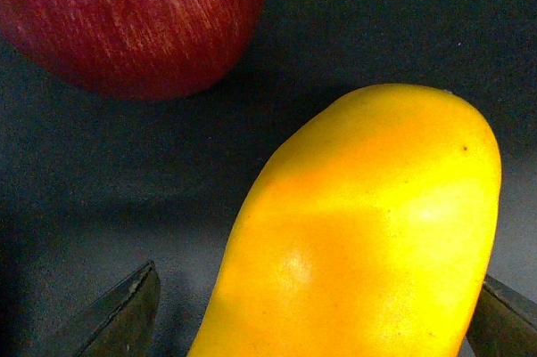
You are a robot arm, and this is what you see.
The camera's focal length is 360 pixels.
**Question:** In the camera image, is the yellow mango up or down from the red apple?
**Answer:** Down.

**Question:** Which way do you shift the gripper sideways to narrow the gap between it and the red apple?
**Answer:** Left.

**Question:** Find the yellow mango in the image. Is the red apple to the right or left of it?
**Answer:** Left.

